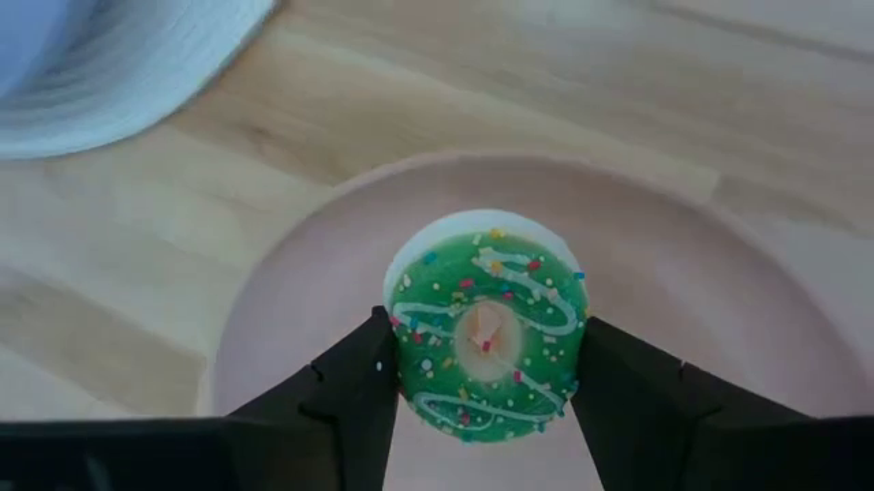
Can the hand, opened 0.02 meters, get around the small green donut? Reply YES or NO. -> NO.
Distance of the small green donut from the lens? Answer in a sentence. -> As far as I can tell, the small green donut is 0.088 meters from the camera.
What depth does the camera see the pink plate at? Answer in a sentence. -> Relative to the camera, the pink plate sits at a depth of 0.113 meters.
